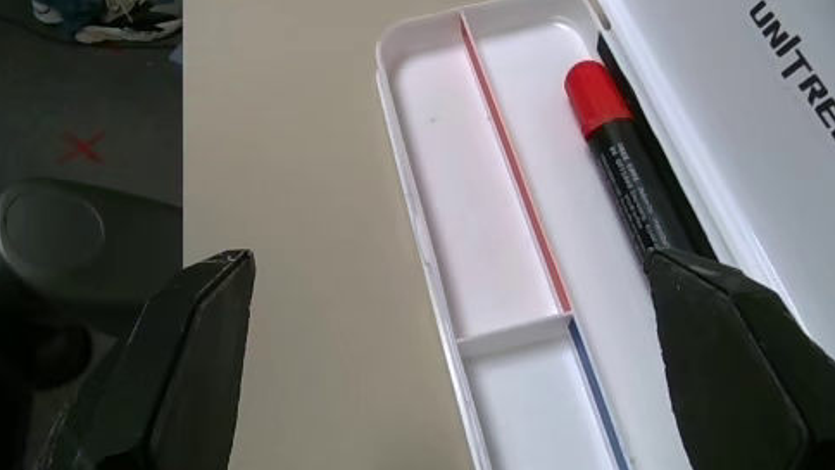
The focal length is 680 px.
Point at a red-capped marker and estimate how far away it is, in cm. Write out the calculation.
Pixel: (606, 121)
Edge pixels: (603, 172), (646, 152)
Apparent size = √((646 − 603)² + (172 − 152)²) = 47 px
True size ≈ 1.5 cm
Depth = focal length × true size / apparent size = 680 × 1.5 / 47 = 21.7 cm
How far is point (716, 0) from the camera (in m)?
0.209
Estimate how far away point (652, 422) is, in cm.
19.3
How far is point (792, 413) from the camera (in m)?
0.078
